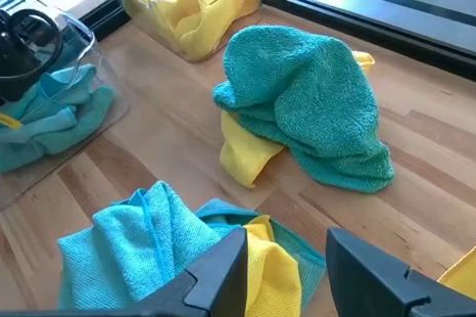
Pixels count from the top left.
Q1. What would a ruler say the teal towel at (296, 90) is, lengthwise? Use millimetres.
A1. 198 mm

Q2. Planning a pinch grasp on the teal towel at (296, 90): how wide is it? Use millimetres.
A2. 116 mm

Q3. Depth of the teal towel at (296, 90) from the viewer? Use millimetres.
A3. 329 mm

